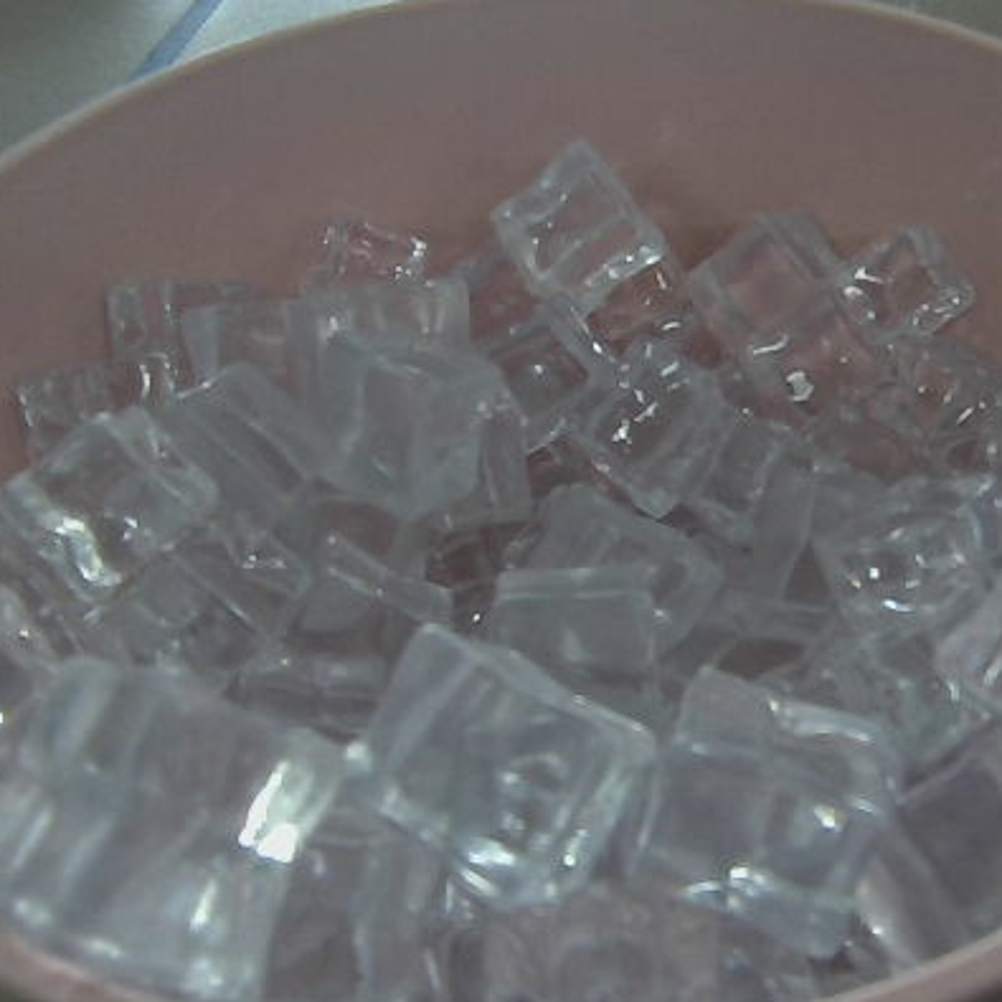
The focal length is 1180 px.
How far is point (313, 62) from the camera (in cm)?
21.3
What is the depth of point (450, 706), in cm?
12.5
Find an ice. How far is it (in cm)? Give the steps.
Location: (450, 734)
Endpoints: (382, 705), (606, 838)
Apparent size = √((606 - 382)² + (838 - 705)²) = 261 px
Real size ≈ 2.7 cm
Distance = focal length · real size / apparent size = 1180 · 2.7 / 261 = 12.2 cm
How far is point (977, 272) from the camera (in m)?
0.215
